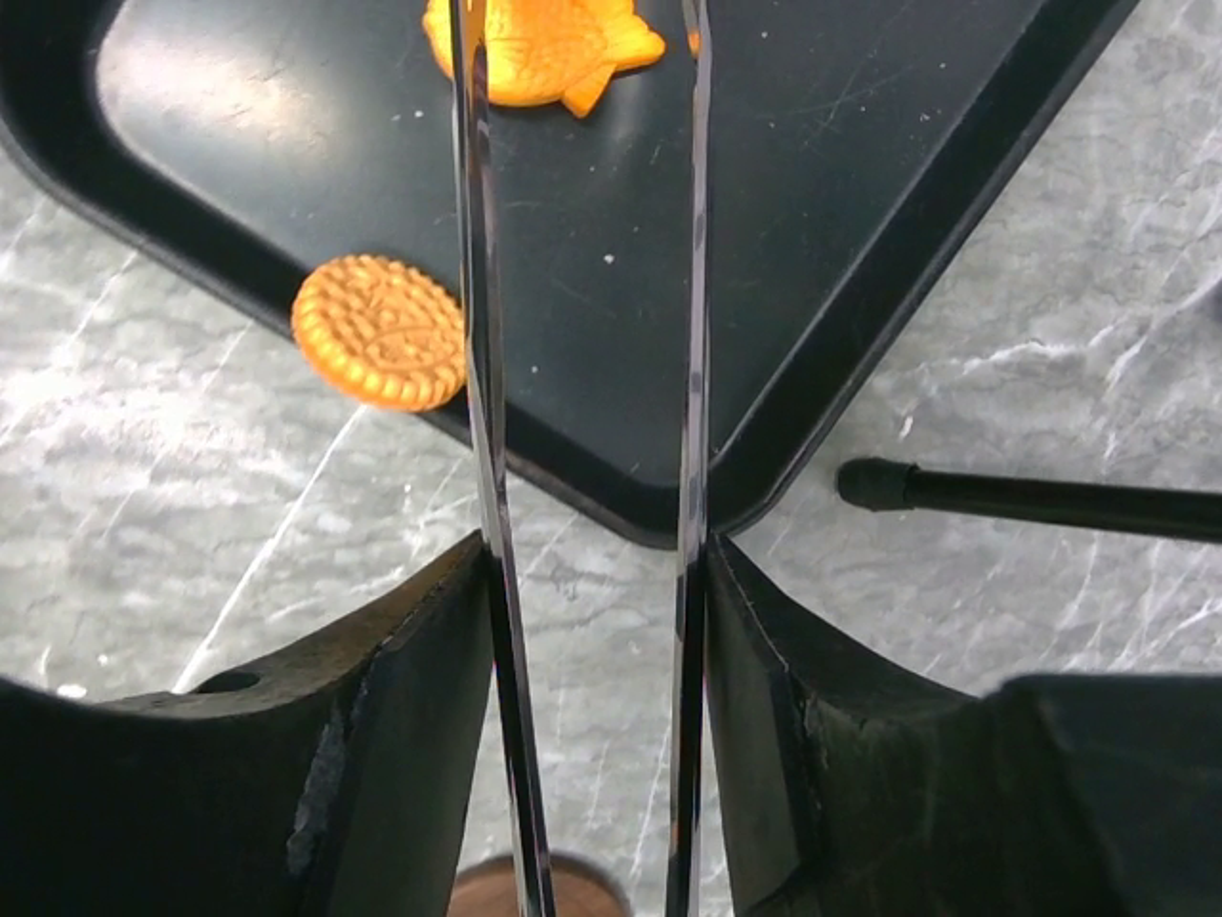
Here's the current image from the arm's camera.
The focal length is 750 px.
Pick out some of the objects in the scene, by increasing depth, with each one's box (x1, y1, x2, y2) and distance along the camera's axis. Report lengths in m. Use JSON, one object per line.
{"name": "round orange cookie", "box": [292, 254, 466, 413], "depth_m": 0.195}
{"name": "orange fish-shaped toy", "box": [424, 0, 664, 118], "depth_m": 0.196}
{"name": "black baking tray", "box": [0, 0, 1136, 546], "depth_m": 0.204}
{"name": "black rod", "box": [836, 458, 1222, 544], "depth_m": 0.253}

